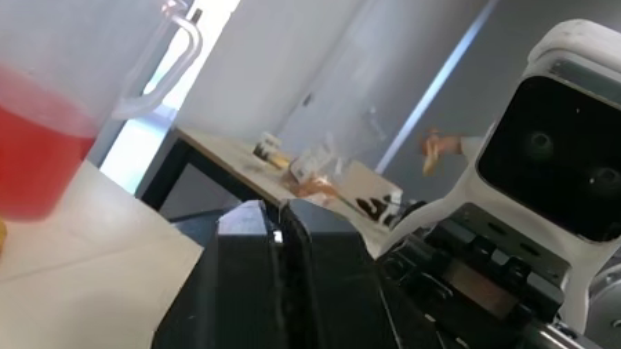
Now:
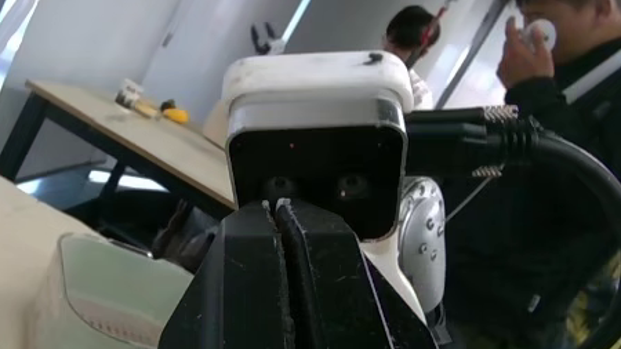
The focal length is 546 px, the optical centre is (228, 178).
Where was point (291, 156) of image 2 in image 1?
moved
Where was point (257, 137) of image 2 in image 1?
moved
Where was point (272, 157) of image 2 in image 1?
moved
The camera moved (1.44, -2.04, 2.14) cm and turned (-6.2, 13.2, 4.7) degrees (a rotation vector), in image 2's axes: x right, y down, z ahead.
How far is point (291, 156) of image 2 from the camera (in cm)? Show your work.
Match in image 1: it moved, so can't triangulate
Depth ≈ 12.8 cm
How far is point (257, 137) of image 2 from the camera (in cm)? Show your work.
Match in image 1: it moved, so can't triangulate
Depth ≈ 12.5 cm
